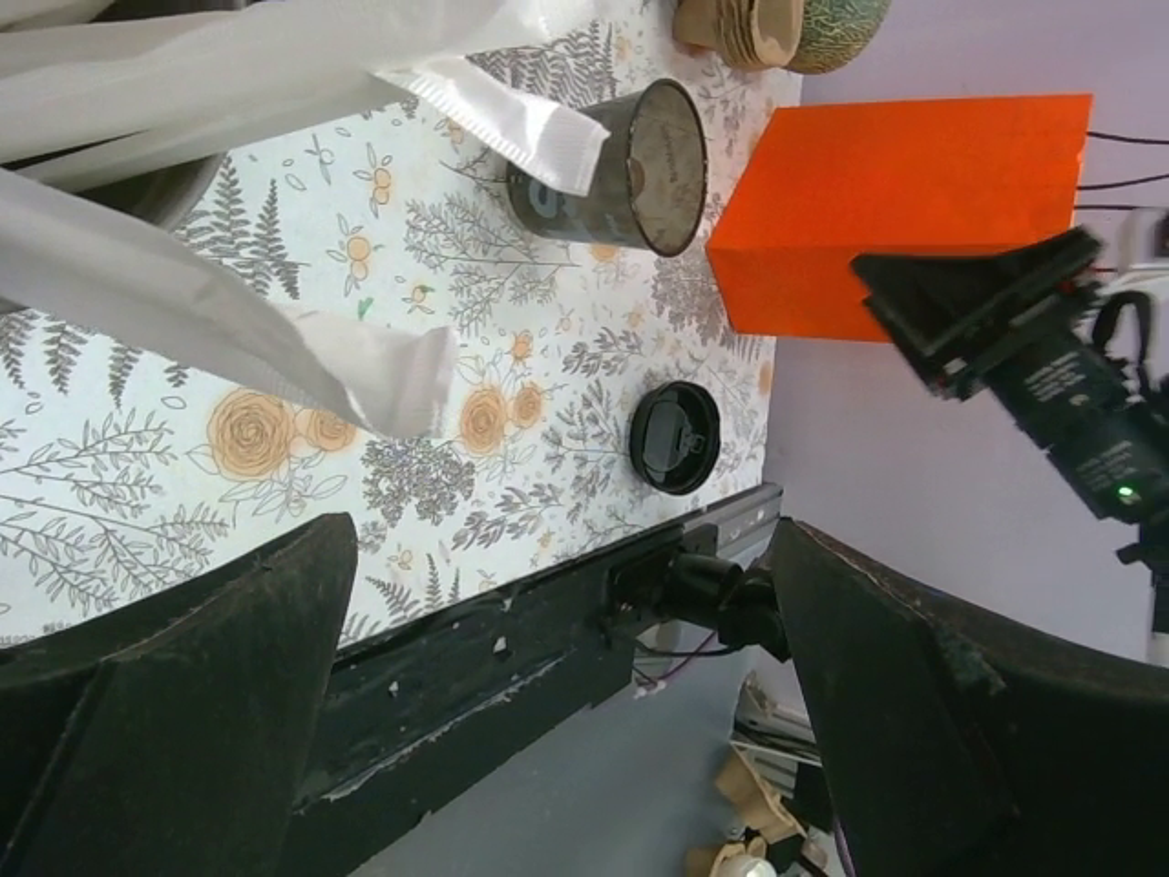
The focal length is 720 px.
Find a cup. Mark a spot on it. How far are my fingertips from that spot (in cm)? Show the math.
Where the fingertips would meet: at (563, 532), depth ≈ 14.9 cm
Cup: at (660, 181), depth ≈ 41.9 cm
Ahead = object depth − fingertip depth = 41.9 − 14.9 = 27.0 cm
Right of the fingertips ≈ 5.4 cm
Down from the fingertips ≈ -17.2 cm
Total distance = √(ahead² + right² + down²) = √(27.0² + 5.4² + (-17.2)²) = 32.5 cm
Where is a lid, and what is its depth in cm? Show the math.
Pixel: (676, 443)
Edges: (675, 382), (675, 494)
Apparent span = 494 − 382 = 112 px
Real span ≈ 9.1 cm
Distance = focal length × real span / apparent span = 720 × 9.1 / 112 = 58.5 cm
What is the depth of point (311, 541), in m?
0.125
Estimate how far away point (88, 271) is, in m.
0.092
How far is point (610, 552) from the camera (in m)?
0.579
